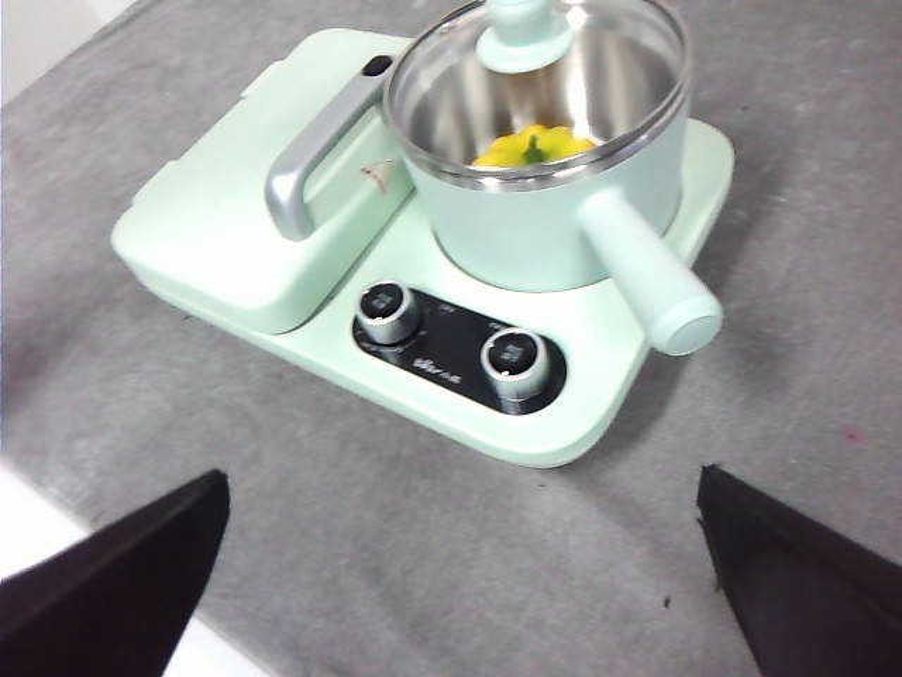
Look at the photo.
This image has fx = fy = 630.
fingertips to the flat griddle cover at (240, 210) under 40 cm? True or false?
Answer: True.
my fingertips and the yellow-orange pumpkin at (532, 145): how far apart?
Answer: Roughly 26.4 cm.
How far back from the lens is the small steamer at (544, 210)?
Answer: The depth is 30.5 cm.
Say whether the small steamer at (544, 210) is left of the gripper. True or false?
Answer: False.
